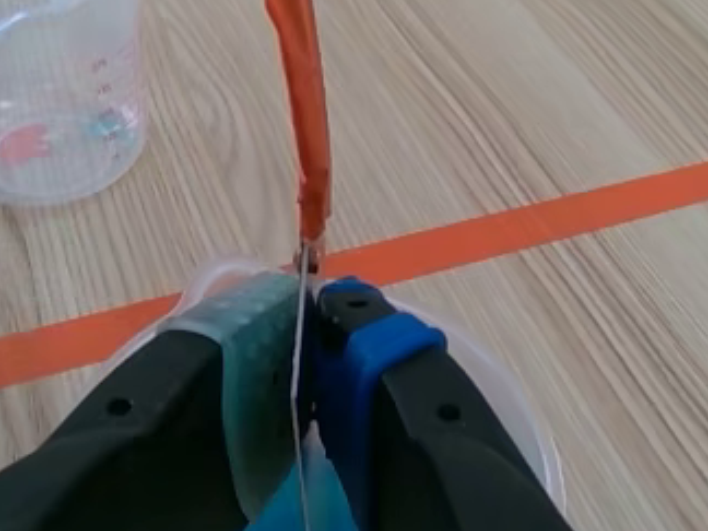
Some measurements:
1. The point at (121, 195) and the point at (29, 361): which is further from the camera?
the point at (121, 195)
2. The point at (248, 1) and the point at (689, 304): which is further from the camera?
the point at (248, 1)
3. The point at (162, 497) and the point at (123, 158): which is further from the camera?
the point at (123, 158)
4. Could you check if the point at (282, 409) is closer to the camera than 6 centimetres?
nope
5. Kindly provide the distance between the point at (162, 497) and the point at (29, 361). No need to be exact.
20 centimetres
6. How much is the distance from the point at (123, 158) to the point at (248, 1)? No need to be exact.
13 centimetres
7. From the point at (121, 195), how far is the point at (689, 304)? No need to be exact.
21 centimetres
